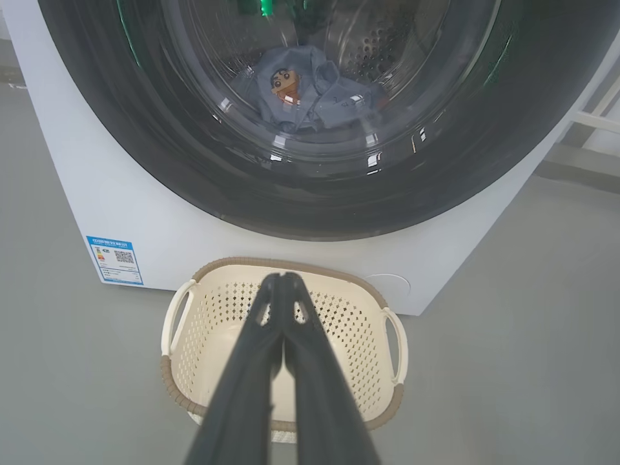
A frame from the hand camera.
<question>depth of the spot at (141,292)
Options: 170 mm | 294 mm | 879 mm | 508 mm</question>
<answer>508 mm</answer>
<question>please estimate depth for the spot at (435,204)
Options: 583 mm | 1003 mm | 338 mm</question>
<answer>338 mm</answer>
<question>nearer the camera? the spot at (378,137) or the spot at (16,106)
Options: the spot at (378,137) | the spot at (16,106)</question>
<answer>the spot at (378,137)</answer>
<question>The spot at (581,327) and the spot at (478,380): distance?
Options: 138 mm | 1462 mm | 302 mm | 665 mm</question>
<answer>302 mm</answer>
<question>Depth to the spot at (554,96), please.
Options: 267 mm | 155 mm | 90 mm</question>
<answer>267 mm</answer>
<question>does the spot at (581,327) sit further than 1000 mm away from the lens
Options: Yes | No</question>
<answer>No</answer>
<question>is the camera less than 400 mm away from the spot at (478,380)
Options: Yes | No</question>
<answer>No</answer>
